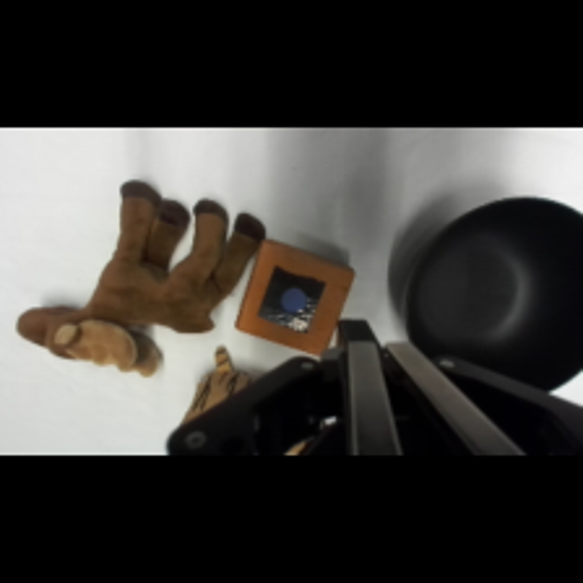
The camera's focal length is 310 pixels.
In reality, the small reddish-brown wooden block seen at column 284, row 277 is 3.5 inches wide.
